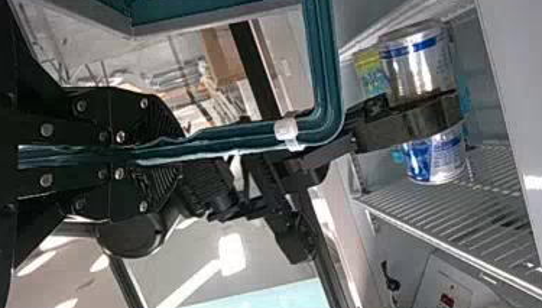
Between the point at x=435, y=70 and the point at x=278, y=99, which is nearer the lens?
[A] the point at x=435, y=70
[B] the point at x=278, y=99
A

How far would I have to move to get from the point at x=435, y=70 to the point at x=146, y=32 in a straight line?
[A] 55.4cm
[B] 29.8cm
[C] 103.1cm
B

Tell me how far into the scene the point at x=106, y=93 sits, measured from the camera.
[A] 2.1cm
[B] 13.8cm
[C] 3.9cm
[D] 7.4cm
B

